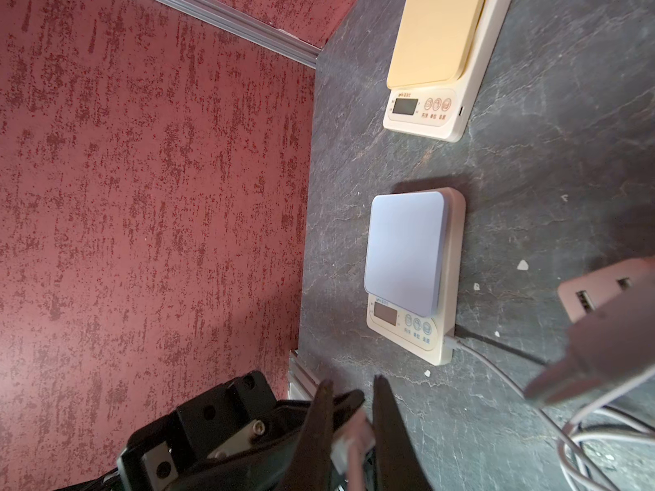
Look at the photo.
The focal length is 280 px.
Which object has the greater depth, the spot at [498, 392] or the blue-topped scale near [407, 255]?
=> The blue-topped scale near [407, 255] lies farther out.
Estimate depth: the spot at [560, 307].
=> Roughly 8.0in from the viewpoint.
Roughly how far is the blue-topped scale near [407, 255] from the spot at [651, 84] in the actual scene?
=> roughly 8.6in
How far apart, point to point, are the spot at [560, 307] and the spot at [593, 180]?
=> My estimate is 3.6in.
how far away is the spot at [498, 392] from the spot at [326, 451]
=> About 9.7in apart.
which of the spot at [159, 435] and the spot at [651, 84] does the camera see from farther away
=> I'd go with the spot at [651, 84].
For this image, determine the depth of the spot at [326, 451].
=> 2.6in from the camera.
